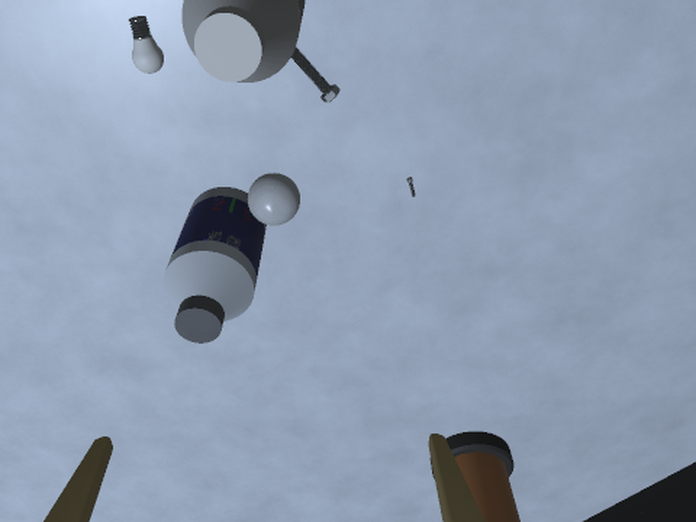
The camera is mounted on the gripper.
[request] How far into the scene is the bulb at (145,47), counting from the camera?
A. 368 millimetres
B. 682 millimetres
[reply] A.
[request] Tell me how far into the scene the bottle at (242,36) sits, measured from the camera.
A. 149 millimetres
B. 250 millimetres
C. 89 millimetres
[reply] B.
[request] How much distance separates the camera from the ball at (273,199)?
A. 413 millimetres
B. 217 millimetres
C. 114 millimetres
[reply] A.
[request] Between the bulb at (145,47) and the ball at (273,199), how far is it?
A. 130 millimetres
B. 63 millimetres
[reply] A.
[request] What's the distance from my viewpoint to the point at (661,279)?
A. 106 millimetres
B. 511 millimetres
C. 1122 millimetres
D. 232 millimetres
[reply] B.
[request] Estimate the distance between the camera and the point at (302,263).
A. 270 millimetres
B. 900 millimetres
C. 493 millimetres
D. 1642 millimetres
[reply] C.
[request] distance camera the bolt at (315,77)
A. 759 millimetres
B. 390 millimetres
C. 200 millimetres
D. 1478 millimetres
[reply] B.
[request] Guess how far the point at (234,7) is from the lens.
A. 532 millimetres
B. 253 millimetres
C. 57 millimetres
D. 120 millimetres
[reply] B.
